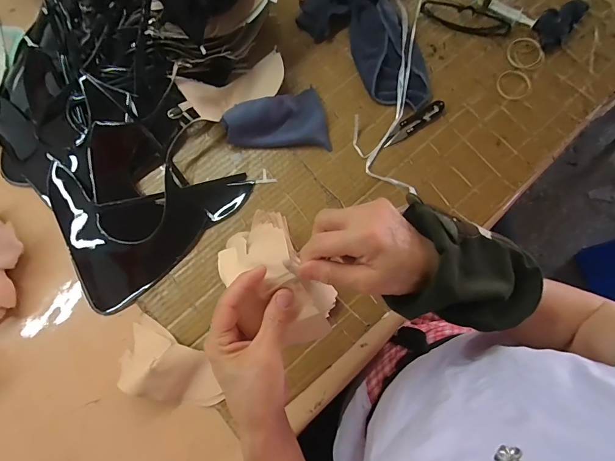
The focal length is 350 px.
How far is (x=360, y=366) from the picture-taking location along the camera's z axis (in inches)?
17.58

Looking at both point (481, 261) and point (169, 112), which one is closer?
point (481, 261)

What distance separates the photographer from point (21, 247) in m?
0.46

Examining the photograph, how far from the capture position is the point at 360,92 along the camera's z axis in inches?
20.57

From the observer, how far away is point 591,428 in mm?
196

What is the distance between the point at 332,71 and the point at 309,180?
175mm

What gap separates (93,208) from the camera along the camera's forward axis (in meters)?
0.47

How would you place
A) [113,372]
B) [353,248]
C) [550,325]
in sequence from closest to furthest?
[353,248]
[550,325]
[113,372]

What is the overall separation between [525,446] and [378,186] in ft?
1.13

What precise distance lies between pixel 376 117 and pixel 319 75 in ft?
0.35

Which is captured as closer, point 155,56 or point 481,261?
point 481,261

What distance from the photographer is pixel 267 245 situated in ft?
1.35

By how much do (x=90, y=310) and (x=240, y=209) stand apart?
240 mm

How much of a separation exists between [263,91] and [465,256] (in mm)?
348

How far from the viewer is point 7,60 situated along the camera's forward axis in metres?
0.53

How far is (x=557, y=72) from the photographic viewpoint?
519 millimetres

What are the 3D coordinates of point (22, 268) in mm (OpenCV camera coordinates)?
(-385, 52, 477)

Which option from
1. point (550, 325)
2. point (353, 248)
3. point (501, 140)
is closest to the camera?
point (353, 248)

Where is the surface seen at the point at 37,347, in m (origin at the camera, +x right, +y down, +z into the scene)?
(-0.353, 0.153, 0.461)

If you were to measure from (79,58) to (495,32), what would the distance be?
1.933 ft

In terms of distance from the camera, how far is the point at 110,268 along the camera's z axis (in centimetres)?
46.6

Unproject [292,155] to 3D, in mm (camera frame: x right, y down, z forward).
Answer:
(-21, -107, 504)
